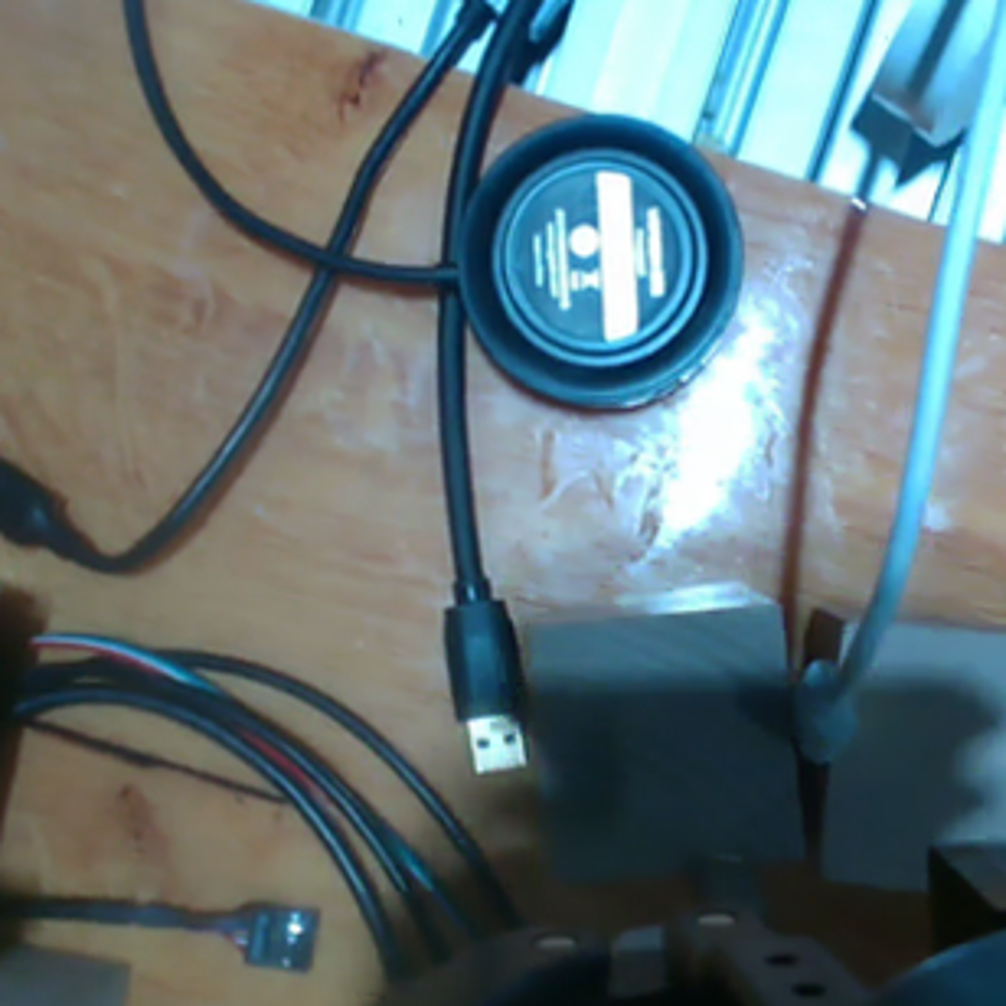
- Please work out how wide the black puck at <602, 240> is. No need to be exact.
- ~58 mm
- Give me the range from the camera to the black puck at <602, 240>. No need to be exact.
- ~305 mm
